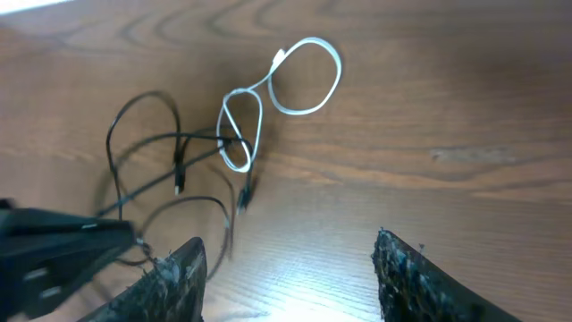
### Which is closer to where the photo was taken from, the spot at pixel (x=150, y=89) or the spot at pixel (x=303, y=232)?
The spot at pixel (x=303, y=232)

### Camera-wise, the spot at pixel (x=277, y=292) or the spot at pixel (x=509, y=116), which is closer?
The spot at pixel (x=509, y=116)

### Quick check: how far is the spot at pixel (x=509, y=116) from the spot at pixel (x=303, y=232)?
272 millimeters

### does the spot at pixel (x=490, y=176) exceed 600 millimeters in distance from the camera
True or false?
False

### Need depth of the spot at pixel (x=501, y=133) from the camera.
316 millimeters

